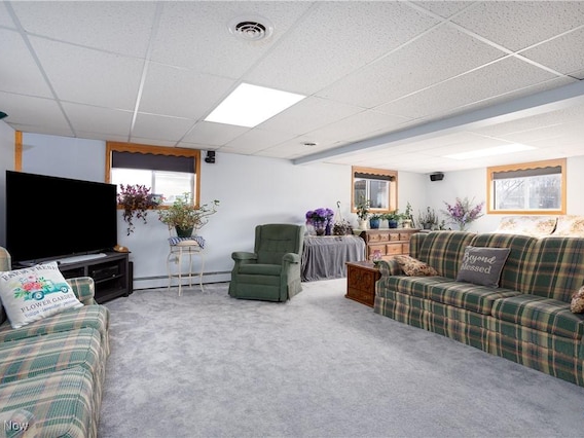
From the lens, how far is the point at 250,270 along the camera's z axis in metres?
4.60

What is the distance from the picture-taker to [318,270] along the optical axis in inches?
235

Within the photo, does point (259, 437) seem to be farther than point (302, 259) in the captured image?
No

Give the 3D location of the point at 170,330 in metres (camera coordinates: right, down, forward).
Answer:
(-1.22, 1.12, 3.41)

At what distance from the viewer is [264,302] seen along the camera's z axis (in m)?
4.43

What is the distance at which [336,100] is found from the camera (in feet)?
10.1

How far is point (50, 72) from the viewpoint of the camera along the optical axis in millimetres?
2561

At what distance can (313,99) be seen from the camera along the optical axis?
3.05 meters

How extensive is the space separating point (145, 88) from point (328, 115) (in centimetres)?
174

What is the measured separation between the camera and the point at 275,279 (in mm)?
4456

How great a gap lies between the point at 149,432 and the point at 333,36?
2.45 metres

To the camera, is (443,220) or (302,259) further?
(443,220)

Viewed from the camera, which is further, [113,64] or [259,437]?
[113,64]

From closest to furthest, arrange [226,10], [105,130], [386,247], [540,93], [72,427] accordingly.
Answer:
[72,427], [226,10], [540,93], [105,130], [386,247]

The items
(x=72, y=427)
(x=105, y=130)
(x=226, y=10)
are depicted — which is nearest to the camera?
(x=72, y=427)

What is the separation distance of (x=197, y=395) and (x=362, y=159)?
5.06 metres

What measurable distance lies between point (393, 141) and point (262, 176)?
2.67 m

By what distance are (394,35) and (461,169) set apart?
6.13 m

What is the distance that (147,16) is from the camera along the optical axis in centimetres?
182

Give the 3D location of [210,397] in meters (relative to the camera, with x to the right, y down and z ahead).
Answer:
(-0.53, 1.15, 2.20)

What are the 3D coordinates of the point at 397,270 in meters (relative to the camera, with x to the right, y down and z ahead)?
(1.25, 0.61, 3.96)

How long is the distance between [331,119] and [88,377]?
10.2 ft

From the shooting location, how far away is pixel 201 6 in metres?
1.71
